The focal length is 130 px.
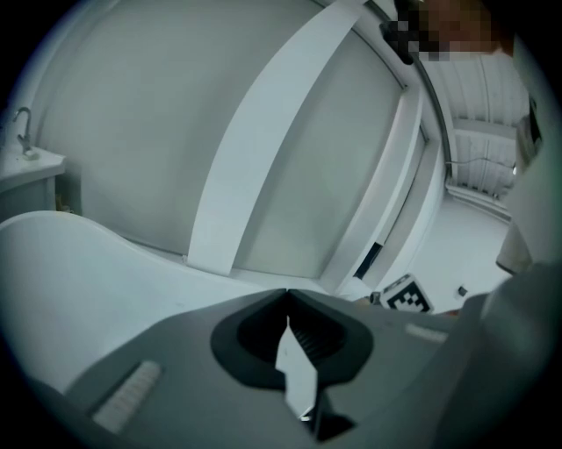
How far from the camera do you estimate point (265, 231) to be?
31.30 inches

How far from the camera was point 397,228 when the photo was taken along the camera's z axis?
1.398 meters

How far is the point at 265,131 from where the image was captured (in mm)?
434

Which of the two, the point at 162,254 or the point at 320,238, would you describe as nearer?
the point at 162,254

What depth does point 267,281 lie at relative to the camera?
0.870 meters

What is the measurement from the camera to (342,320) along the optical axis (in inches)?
2.52

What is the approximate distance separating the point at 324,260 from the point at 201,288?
940mm

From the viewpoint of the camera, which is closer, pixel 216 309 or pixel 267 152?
pixel 216 309

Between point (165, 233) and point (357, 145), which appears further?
point (357, 145)

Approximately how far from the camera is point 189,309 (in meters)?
0.512

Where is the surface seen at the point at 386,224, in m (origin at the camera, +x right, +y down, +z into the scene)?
(1.195, 0.001, 1.305)

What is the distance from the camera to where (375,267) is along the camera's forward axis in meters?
1.516

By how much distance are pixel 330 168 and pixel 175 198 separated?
0.899 m

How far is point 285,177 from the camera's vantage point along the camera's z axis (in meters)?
0.711

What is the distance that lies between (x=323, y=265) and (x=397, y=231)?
1.162 meters

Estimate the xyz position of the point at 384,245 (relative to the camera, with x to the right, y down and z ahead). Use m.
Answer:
(1.330, 0.280, 1.492)

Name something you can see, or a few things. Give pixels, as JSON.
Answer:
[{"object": "tap", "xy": [25, 150]}]

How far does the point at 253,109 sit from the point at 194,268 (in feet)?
2.352
